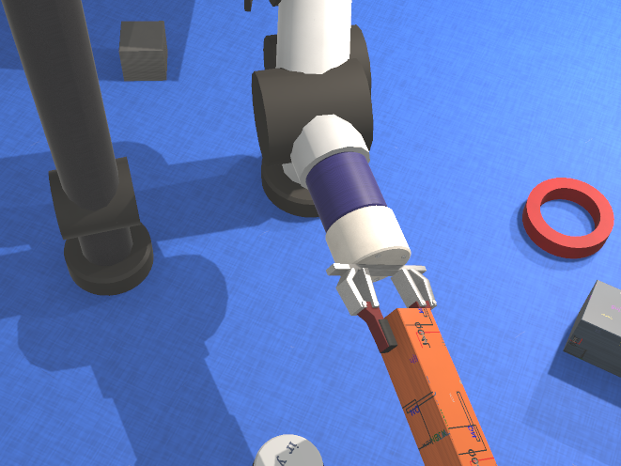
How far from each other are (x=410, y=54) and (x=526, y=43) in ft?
0.59

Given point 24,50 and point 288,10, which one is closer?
point 24,50

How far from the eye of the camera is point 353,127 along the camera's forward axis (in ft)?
2.85

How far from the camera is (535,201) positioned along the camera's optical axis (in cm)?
114.5

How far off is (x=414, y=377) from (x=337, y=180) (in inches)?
7.67

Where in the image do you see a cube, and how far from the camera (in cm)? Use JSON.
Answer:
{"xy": [143, 51], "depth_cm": 122.5}

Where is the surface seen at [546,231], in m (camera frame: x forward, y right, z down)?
(1.119, 0.292, -0.002)

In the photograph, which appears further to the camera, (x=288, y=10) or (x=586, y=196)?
(x=586, y=196)

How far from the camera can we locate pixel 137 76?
1.26 metres

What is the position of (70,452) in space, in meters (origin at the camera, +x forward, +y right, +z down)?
(0.958, -0.252, 0.231)

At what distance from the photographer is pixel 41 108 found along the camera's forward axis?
0.81 m

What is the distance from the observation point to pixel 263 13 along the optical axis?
4.465 ft

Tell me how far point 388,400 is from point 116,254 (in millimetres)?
350

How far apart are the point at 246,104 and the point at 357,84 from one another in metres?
0.41

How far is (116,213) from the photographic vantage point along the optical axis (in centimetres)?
96.8

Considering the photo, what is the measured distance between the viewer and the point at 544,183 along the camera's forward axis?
1163 mm

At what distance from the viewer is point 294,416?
0.99 metres

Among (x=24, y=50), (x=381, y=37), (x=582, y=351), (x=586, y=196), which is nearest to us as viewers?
(x=24, y=50)
